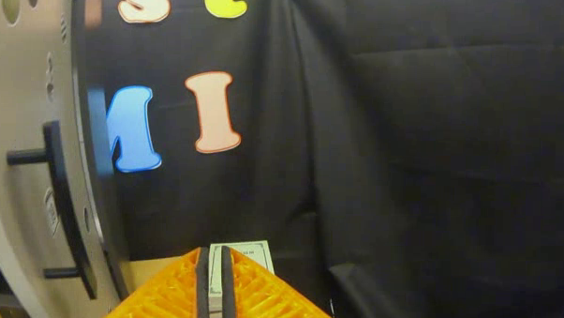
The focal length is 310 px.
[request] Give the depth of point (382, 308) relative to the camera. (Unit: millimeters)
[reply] 832 millimeters.
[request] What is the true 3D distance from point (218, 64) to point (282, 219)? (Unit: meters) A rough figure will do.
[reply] 0.68 meters.
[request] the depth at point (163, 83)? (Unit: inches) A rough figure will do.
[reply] 35 inches.
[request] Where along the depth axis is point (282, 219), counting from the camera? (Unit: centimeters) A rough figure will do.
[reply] 109 centimeters.
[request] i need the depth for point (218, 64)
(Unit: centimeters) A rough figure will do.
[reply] 98 centimeters.
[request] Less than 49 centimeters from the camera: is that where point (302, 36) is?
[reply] No.
